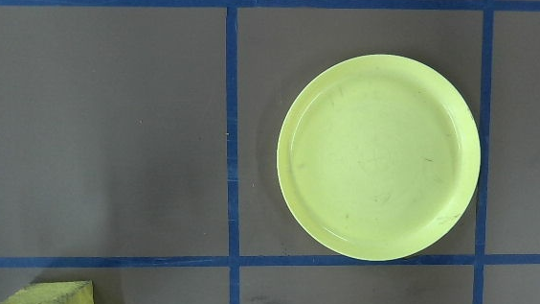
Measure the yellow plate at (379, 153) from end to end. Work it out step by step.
True size: about 18.6 cm
Edge pixels: (378, 55), (378, 259)
Apparent size = 259 - 55 = 204 px
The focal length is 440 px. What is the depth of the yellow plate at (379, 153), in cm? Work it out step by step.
Distance from the camera = focal length * true size / apparent size = 440 * 18.6 / 204 = 40.1 cm
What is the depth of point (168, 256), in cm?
42.1
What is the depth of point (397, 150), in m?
0.42
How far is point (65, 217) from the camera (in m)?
0.41
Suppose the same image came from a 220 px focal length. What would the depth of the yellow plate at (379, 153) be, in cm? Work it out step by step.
Distance from the camera = focal length * true size / apparent size = 220 * 18.6 / 204 = 20.1 cm
